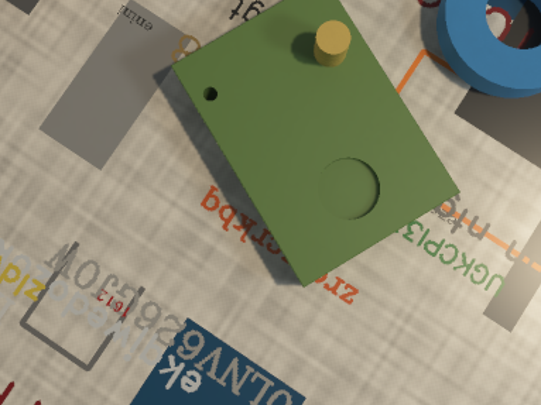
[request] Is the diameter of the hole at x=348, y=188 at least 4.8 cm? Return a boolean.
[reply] false
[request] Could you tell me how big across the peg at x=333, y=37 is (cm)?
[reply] 1.4
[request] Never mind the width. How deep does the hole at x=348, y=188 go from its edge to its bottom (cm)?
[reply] 0.3
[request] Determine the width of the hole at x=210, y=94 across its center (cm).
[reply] 0.6
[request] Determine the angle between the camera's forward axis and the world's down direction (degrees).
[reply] 4
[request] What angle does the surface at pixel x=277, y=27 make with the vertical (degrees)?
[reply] 90
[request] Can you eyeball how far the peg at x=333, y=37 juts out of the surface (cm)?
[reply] 2.1
